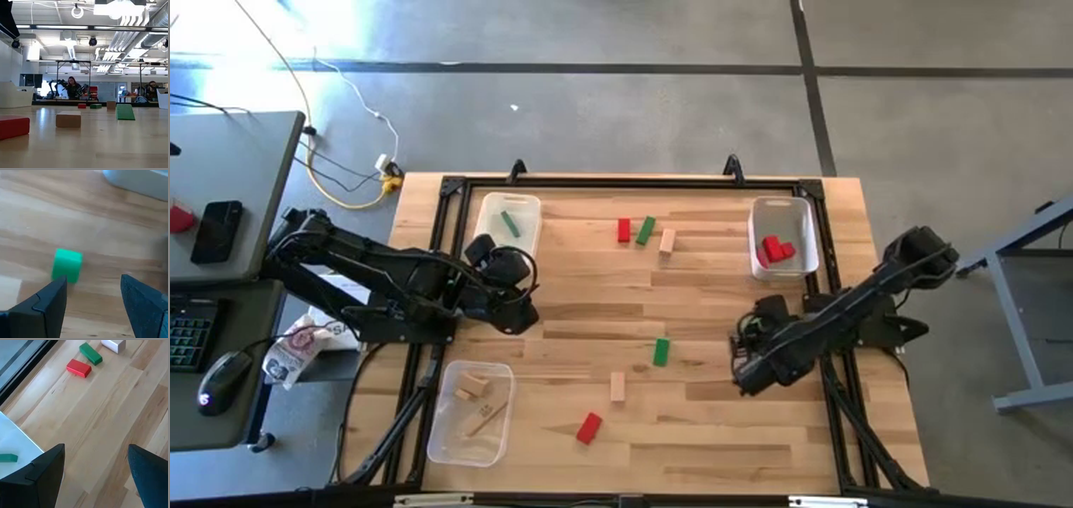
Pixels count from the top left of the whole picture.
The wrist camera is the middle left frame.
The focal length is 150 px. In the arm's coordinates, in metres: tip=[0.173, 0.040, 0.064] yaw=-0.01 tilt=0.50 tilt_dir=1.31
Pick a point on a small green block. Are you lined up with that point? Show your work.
Small green block: at (67, 265)
Going straight down, the gripper lands at: (81, 276)
Error right in the image ≈ -0.018 m
Error up in the image ≈ 0.013 m
Image right, in the arm's axes = (cos(yaw), sin(yaw)) = (cos(-0.01), sin(-0.01)) = (1.000, -0.010)
Image up, in the arm's axes = (-sin(yaw), cos(yaw)) = (0.010, 1.000)
Move = error right × image right + error up × image up = -0.018 × (1.000, -0.010) + 0.013 × (0.010, 1.000) = (-0.018, 0.013) m
New position = tip + move = (0.173, 0.040) + (-0.018, 0.013) = (0.155, 0.053) m
Length of the move = √((-0.018)² + 0.013²) = 0.022 m
Lined up (within 0.02 m)? 0.022 ≥ 0.02, so no
